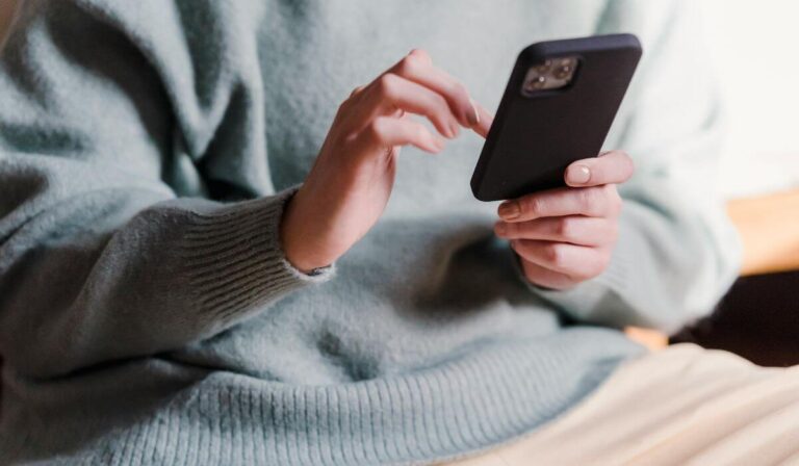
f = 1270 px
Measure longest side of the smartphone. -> ~14.7 cm
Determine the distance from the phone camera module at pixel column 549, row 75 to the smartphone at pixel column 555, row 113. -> ~4.3 cm
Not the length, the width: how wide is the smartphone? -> ~7.8 cm
